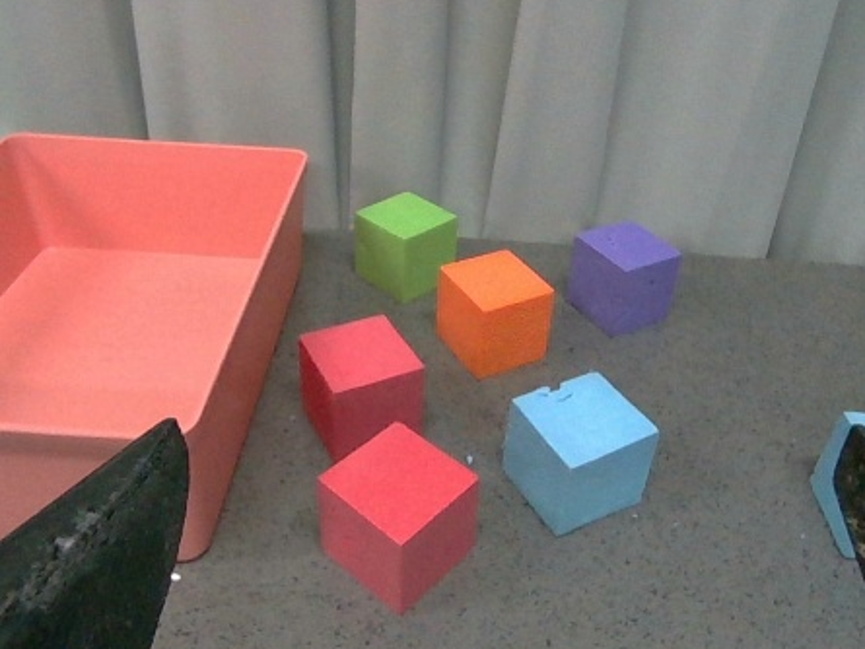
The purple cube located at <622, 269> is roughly 83 millimetres across.
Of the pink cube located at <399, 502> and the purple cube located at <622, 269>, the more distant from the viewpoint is the purple cube.
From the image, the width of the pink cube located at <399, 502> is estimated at 83 millimetres.
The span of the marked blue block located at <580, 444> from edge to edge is 89 millimetres.
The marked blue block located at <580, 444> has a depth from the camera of 420 millimetres.
